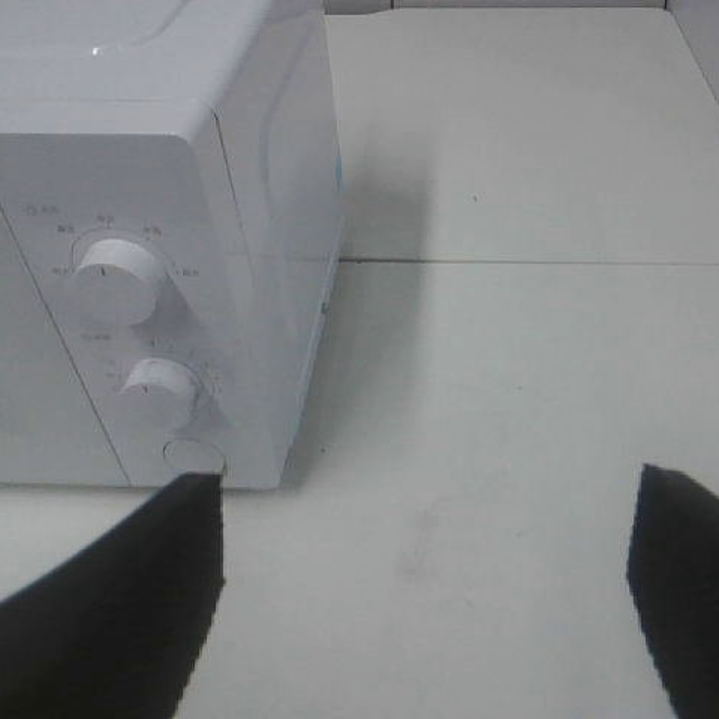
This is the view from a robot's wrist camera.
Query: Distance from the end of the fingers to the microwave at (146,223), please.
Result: 10.0 in, roughly.
